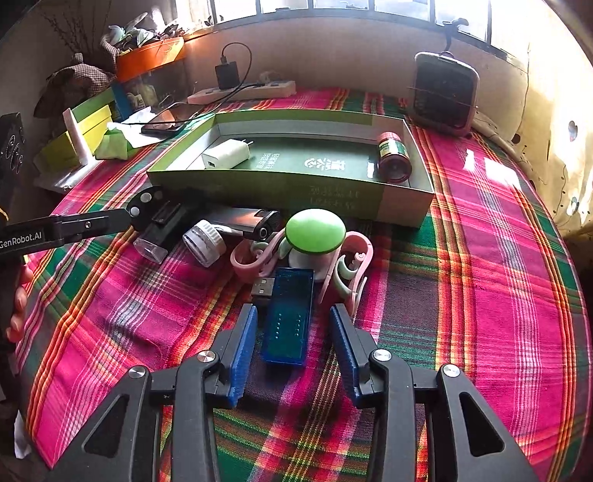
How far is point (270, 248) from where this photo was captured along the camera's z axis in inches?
5.52

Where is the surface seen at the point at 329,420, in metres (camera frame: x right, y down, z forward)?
(0.017, 0.086, 0.089)

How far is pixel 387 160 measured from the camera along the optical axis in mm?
191

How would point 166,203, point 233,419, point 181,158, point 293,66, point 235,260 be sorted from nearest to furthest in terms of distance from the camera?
point 233,419, point 235,260, point 166,203, point 181,158, point 293,66

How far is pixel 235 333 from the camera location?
90 mm

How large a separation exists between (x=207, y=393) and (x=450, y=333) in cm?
13.3

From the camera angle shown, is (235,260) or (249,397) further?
(235,260)

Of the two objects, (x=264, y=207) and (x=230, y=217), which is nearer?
(x=230, y=217)

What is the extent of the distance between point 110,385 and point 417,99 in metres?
0.49

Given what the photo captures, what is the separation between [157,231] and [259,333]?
0.11 m

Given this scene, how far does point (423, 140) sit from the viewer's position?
28.4cm

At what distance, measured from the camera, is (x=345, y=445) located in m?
0.08

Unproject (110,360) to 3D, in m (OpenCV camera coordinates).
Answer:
(-0.123, 0.078, 0.106)

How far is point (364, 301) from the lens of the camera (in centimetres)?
13.3

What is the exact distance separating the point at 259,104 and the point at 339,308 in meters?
0.43

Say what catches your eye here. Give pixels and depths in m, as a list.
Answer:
- translucent blue USB stick (288,321): 0.114 m
- plaid-covered table (465,282): 0.134 m

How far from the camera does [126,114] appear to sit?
486mm

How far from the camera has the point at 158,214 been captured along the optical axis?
0.16m
